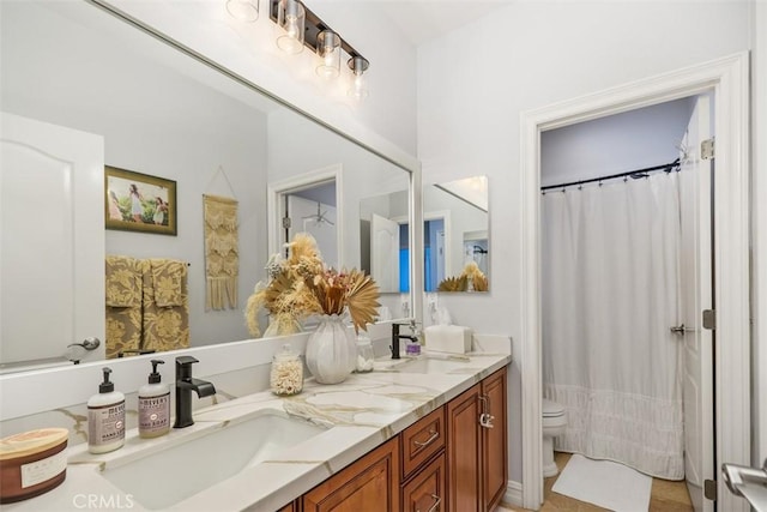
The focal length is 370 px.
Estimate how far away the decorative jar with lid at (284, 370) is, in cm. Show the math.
Edges: (286, 343), (286, 396)
True size ≈ 18.3 cm
Size in the image = 396 - 343 = 53 px
Distance from the camera = focal length * true size / size in the image = 370 * 18.3 / 53 = 127.8 cm
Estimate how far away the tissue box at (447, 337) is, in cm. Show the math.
Edges: (424, 338), (472, 340)
True size ≈ 26.6 cm
Size in the image = sqrt((472 - 424)^2 + (340 - 338)^2) = 48 px
Distance from the camera = focal length * true size / size in the image = 370 * 26.6 / 48 = 205.0 cm
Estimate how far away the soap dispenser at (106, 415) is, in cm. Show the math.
Edges: (106, 366), (106, 453)
True size ≈ 19.4 cm
Size in the image = 453 - 366 = 87 px
Distance from the camera = focal length * true size / size in the image = 370 * 19.4 / 87 = 82.5 cm
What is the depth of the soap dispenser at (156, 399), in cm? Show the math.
Edges: (154, 359), (154, 438)
True size ≈ 19.5 cm
Size in the image = 438 - 359 = 79 px
Distance from the camera = focal length * true size / size in the image = 370 * 19.5 / 79 = 91.3 cm
